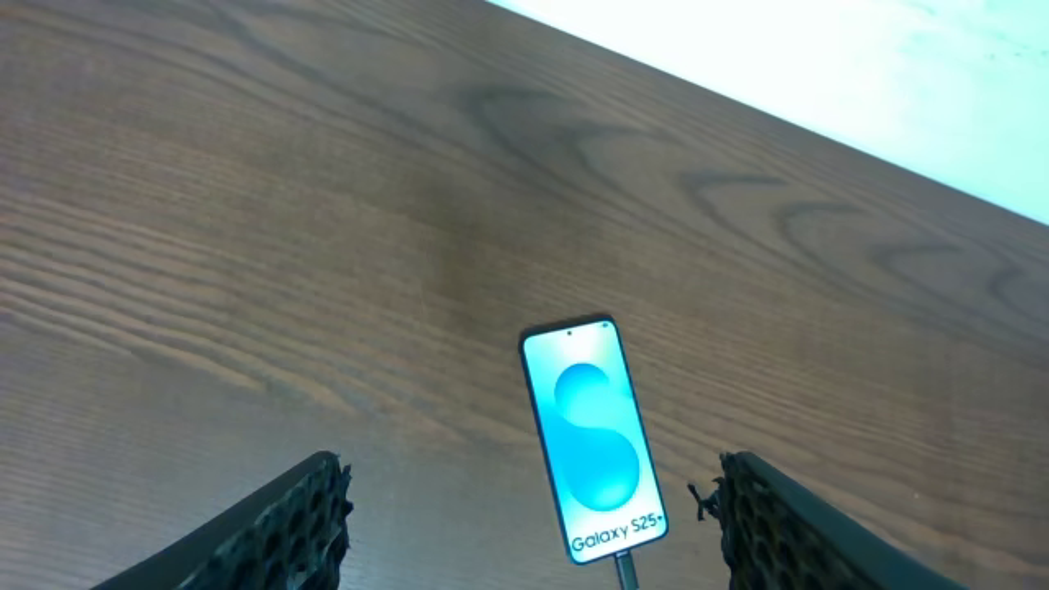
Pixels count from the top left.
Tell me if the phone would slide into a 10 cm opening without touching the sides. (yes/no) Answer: Yes.
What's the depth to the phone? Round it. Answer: 38 cm.
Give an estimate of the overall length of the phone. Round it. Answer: 16 cm.
